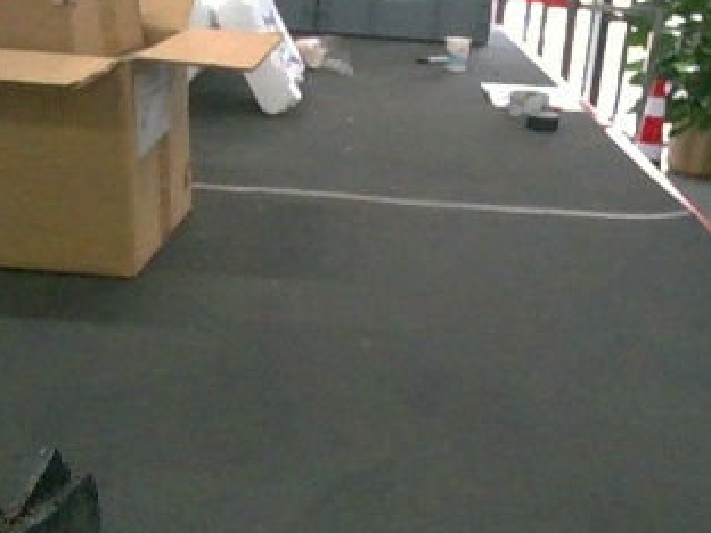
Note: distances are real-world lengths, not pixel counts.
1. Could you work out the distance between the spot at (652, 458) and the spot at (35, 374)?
21.5 inches
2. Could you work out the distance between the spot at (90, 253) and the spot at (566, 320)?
21.0 inches
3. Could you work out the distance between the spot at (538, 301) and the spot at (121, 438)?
20.1 inches
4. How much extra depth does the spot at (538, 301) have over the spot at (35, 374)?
8.4 inches
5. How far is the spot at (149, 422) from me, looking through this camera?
30.5 inches
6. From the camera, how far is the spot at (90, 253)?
40.7 inches
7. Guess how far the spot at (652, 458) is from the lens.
30.0 inches
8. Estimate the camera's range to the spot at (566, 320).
39.7 inches
